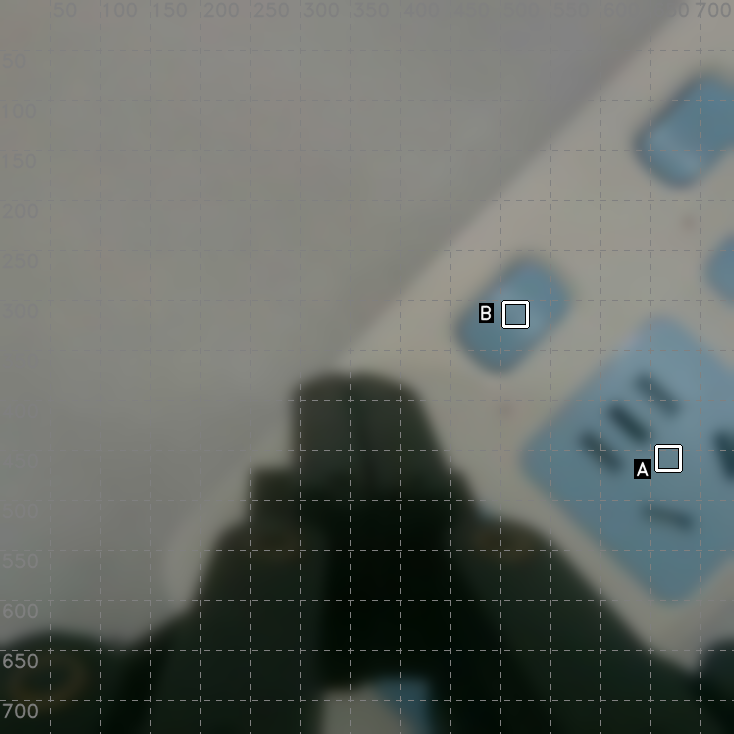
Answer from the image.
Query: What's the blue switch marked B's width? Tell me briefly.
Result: roughly 1.1 cm
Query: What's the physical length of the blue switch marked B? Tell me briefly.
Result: around 1.8 cm
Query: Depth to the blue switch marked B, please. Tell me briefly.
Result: Somewhere near 11.3 cm.
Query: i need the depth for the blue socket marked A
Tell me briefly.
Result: The camera is 11.0 cm from the blue socket marked A.
